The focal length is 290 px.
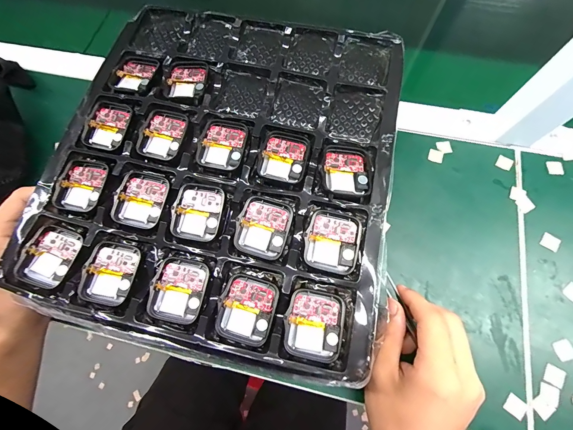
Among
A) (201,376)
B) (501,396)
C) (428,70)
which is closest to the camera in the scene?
(501,396)

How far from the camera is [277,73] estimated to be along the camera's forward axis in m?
0.25

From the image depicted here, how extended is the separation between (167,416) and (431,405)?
1.265 ft

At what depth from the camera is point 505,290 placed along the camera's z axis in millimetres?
300

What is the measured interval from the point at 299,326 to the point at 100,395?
103.3 cm

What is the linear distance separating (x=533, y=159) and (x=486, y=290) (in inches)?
6.71

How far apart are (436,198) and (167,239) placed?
287 millimetres

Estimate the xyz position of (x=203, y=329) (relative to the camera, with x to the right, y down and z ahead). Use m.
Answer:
(-0.056, 0.077, 0.192)

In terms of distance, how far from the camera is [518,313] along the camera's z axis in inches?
11.50

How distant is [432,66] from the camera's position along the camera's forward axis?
0.78m

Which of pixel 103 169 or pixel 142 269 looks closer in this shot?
pixel 142 269

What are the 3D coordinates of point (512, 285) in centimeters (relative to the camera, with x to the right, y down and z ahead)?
(22.7, 7.0, 30.1)

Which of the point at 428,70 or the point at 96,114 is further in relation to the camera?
the point at 428,70

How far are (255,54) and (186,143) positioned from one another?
114 millimetres

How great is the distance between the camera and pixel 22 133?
332 mm

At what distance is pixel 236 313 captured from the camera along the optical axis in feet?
0.66

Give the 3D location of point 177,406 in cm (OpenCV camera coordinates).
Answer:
(-16.4, 28.7, 43.3)

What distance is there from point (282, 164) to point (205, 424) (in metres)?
0.41

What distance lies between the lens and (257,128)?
23.4cm

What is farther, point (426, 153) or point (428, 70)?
point (428, 70)

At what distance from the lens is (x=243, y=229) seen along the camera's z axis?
0.21m

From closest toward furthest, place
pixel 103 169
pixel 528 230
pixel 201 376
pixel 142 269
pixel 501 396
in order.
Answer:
pixel 142 269 → pixel 103 169 → pixel 501 396 → pixel 528 230 → pixel 201 376

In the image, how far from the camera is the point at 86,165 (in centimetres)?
22.9
